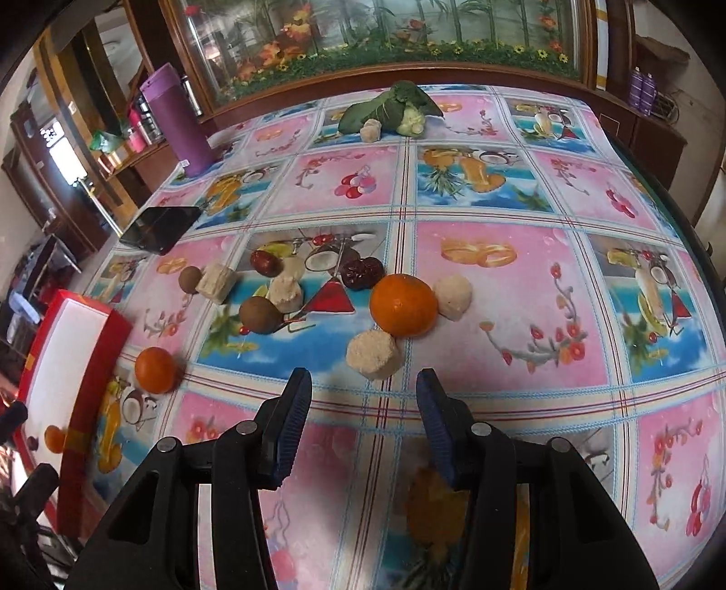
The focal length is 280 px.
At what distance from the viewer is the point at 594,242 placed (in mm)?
165

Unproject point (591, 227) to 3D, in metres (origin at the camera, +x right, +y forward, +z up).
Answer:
(0.201, 0.174, 0.066)

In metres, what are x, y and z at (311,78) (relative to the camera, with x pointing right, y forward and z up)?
(-0.208, 0.891, 0.956)

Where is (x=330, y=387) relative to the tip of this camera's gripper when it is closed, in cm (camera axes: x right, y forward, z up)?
(-1.8, 1.8, -1.0)

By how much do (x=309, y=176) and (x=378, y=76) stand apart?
0.95 meters

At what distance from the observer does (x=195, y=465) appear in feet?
0.21

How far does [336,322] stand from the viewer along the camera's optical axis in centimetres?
17.0

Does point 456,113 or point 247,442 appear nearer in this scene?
point 247,442

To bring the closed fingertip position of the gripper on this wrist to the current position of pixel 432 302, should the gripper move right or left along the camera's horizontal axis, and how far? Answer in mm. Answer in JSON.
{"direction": "right", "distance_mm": 35}

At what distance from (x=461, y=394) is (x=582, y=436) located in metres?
0.08

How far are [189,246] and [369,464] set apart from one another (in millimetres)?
272

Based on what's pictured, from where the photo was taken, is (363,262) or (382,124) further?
(382,124)

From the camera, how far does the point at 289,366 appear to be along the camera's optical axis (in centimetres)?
15.9

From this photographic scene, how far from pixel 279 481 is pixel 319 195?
0.24 meters

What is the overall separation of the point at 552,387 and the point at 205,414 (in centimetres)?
20.6

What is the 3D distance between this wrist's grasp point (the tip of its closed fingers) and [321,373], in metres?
0.03

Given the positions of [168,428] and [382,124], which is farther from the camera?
[382,124]

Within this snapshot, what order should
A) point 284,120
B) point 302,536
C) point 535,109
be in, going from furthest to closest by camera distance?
1. point 284,120
2. point 535,109
3. point 302,536

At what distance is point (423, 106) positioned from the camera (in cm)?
27.6

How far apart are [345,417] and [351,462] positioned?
0.03 meters

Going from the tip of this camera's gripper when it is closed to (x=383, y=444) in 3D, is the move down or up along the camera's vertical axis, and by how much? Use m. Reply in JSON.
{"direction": "down", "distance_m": 0.033}

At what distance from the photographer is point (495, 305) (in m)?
0.15

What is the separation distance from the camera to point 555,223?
0.18 metres

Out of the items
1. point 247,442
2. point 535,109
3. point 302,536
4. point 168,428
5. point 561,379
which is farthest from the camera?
point 535,109

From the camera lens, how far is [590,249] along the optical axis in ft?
0.53

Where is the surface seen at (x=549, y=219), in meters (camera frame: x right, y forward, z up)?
(0.158, 0.187, 0.070)

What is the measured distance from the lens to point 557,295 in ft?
0.49
